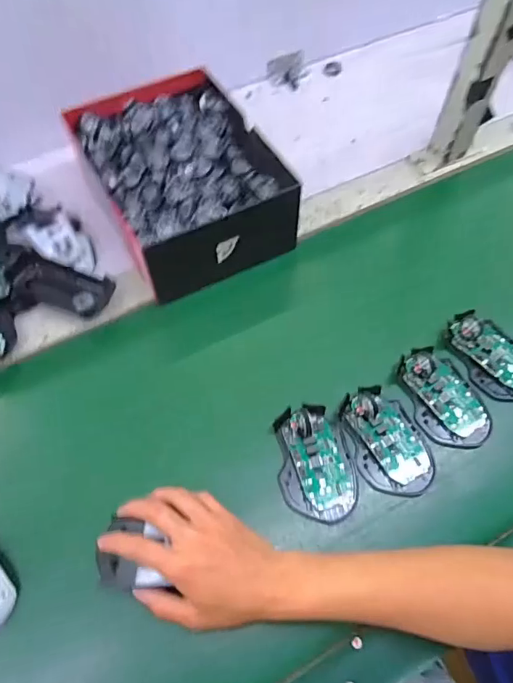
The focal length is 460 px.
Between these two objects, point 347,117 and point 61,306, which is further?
point 347,117

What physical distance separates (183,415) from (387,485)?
21.8cm

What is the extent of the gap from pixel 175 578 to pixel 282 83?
71.4 cm

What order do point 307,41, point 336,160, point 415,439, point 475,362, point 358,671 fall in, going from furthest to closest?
point 307,41 > point 336,160 > point 475,362 > point 415,439 > point 358,671

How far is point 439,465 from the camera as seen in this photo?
438mm

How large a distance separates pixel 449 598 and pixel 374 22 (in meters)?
0.857

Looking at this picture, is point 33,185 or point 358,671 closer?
point 358,671

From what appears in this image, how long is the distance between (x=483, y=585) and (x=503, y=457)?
0.541 ft

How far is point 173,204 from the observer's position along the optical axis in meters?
0.585

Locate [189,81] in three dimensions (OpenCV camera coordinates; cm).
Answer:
(-8.1, -31.2, 63.6)

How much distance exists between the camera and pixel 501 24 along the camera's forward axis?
534 millimetres

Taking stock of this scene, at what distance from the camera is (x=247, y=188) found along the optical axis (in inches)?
23.18

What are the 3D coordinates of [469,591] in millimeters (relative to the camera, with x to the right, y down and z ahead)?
(156, 183, 310)

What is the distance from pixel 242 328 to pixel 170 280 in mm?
93

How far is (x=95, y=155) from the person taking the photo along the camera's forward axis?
1.832 feet

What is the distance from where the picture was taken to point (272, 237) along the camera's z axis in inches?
21.88

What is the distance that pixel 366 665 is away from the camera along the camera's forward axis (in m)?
0.342

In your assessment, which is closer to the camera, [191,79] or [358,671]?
[358,671]

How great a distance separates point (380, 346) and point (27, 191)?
18.06 inches

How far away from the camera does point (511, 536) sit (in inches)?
16.00

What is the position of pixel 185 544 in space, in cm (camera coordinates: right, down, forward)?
(-5.6, 16.1, 34.5)

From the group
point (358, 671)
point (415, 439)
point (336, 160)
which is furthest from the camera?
point (336, 160)

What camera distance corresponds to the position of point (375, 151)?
0.697 metres
